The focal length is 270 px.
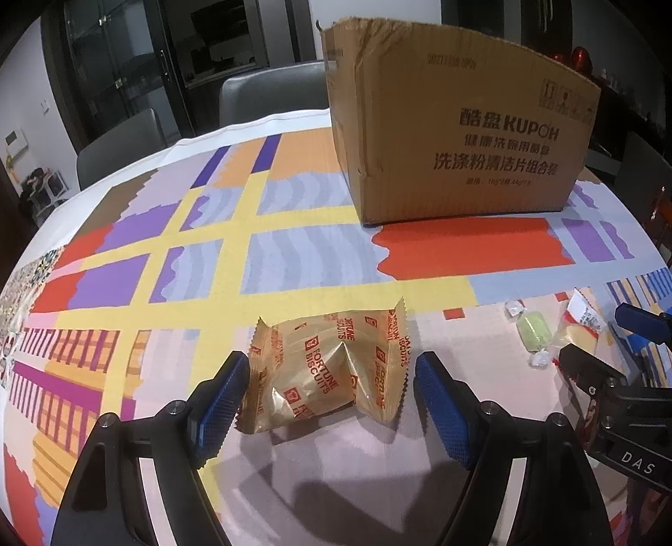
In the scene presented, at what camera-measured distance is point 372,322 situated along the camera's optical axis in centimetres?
12.2

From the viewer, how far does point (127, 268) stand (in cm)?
21.0

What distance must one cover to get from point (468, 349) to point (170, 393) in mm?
182

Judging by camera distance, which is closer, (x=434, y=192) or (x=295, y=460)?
(x=295, y=460)

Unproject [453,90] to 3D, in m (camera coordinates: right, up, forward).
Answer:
(0.072, 0.112, 0.121)

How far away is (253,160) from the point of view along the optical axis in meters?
0.322

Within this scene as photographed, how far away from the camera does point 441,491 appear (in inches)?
3.43

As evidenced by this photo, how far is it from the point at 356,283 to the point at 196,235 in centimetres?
16.1

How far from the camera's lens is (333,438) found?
0.112 meters

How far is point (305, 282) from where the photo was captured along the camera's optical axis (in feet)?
0.580

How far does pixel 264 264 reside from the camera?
0.192 metres

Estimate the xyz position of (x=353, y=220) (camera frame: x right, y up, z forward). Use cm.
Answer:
(1.4, 4.3, 21.4)

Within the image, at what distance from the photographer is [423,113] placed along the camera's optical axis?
0.442 feet

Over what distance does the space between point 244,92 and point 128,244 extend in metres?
0.423

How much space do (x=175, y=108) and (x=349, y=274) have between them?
1533 mm

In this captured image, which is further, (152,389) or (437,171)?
(437,171)

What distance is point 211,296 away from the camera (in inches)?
6.95

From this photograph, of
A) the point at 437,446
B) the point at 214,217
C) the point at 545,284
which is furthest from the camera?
the point at 214,217

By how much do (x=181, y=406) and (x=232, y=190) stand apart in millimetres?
255

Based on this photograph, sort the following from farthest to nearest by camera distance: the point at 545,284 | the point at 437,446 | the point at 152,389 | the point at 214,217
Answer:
the point at 214,217, the point at 545,284, the point at 152,389, the point at 437,446

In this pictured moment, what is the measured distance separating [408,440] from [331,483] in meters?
0.043

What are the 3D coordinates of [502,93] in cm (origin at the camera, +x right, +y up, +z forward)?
(11.1, 12.1, 11.9)

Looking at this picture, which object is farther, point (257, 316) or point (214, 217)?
point (214, 217)
